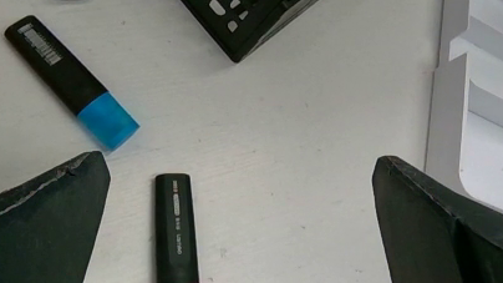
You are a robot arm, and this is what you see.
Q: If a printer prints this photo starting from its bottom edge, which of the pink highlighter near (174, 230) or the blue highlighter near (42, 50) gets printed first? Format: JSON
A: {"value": "the pink highlighter"}
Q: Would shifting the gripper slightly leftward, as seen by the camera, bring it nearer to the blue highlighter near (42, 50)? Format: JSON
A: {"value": "yes"}
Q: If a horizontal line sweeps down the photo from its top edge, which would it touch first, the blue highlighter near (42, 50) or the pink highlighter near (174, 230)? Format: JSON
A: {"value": "the blue highlighter"}
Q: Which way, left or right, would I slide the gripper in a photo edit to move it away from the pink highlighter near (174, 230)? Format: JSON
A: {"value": "right"}
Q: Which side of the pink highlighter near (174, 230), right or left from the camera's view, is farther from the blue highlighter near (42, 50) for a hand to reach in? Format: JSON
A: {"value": "right"}
